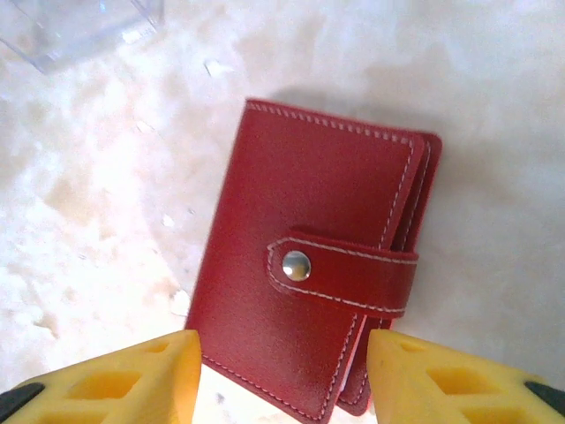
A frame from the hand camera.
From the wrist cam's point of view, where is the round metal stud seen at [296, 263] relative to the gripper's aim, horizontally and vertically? right: 0.2 in, up: 0.3 in
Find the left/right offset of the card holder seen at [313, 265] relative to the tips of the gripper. right: 0.4 in
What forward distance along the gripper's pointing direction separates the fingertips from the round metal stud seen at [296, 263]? 1.1 in
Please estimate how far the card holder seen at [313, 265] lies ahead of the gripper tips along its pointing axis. 1.0 in
